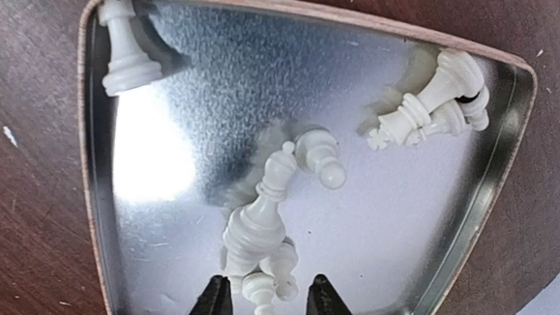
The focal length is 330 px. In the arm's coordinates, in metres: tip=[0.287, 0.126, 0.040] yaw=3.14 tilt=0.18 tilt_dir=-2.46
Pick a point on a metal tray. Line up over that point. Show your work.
Metal tray: at (253, 62)
Going straight down, the gripper lands at: (258, 237)
Offset right in the picture ≈ 0.001 m
Offset up in the picture ≈ 0.064 m
Picture right, in the arm's axes = (cos(yaw), sin(yaw)) = (cos(3.14), sin(3.14)) = (-1.000, 0.002)
Picture up, in the arm's axes = (-sin(yaw), cos(yaw)) = (-0.002, -1.000)
Move = offset right · picture right + offset up · picture up = 0.001 · (-1.000, 0.002) + 0.064 · (-0.002, -1.000) = (-0.001, -0.064) m
New position = tip + move = (0.287, 0.126) + (-0.001, -0.064) = (0.286, 0.062) m
Length of the move = √((-0.001)² + (-0.064)²) = 0.064 m
Already lined up (within 0.02 m)? 0.064 ≥ 0.02, so no
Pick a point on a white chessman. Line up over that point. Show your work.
White chessman: at (457, 77)
Going straight down, the gripper lands at: (258, 237)
Offset right in the picture ≈ 0.070 m
Offset up in the picture ≈ 0.060 m
Picture right, in the arm's axes = (cos(yaw), sin(yaw)) = (cos(3.14), sin(3.14)) = (-1.000, 0.002)
Picture up, in the arm's axes = (-sin(yaw), cos(yaw)) = (-0.002, -1.000)
Move = offset right · picture right + offset up · picture up = 0.070 · (-1.000, 0.002) + 0.060 · (-0.002, -1.000) = (-0.070, -0.060) m
New position = tip + move = (0.287, 0.126) + (-0.070, -0.060) = (0.217, 0.066) m
Length of the move = √((-0.070)² + (-0.060)²) = 0.092 m
Already lined up (within 0.02 m)? 0.092 ≥ 0.02, so no
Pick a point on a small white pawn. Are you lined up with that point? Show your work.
Small white pawn: at (257, 285)
Going straight down, the gripper lands at: (258, 237)
Offset right in the picture ≈ -0.001 m
Offset up in the picture ≈ -0.027 m
Picture right, in the arm's axes = (cos(yaw), sin(yaw)) = (cos(3.14), sin(3.14)) = (-1.000, 0.002)
Picture up, in the arm's axes = (-sin(yaw), cos(yaw)) = (-0.002, -1.000)
Move = offset right · picture right + offset up · picture up = -0.001 · (-1.000, 0.002) + (-0.027) · (-0.002, -1.000) = (0.001, 0.027) m
New position = tip + move = (0.287, 0.126) + (0.001, 0.027) = (0.288, 0.153) m
Length of the move = √(0.001² + 0.027²) = 0.027 m
Lined up (within 0.02 m)? 0.027 ≥ 0.02, so no
